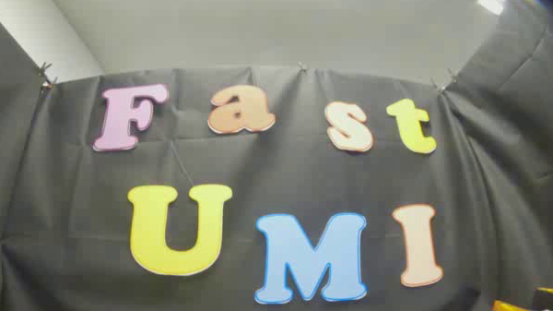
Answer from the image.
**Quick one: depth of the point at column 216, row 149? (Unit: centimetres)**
107.0 cm.

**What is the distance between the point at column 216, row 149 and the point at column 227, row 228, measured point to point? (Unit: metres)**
It's about 0.337 m.

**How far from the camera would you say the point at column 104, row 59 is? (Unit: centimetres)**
I'd say 270.9 cm.

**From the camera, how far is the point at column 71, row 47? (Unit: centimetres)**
212.5 cm from the camera.

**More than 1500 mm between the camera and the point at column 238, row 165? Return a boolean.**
False

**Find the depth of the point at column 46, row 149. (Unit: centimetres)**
The camera is 95.9 cm from the point at column 46, row 149.

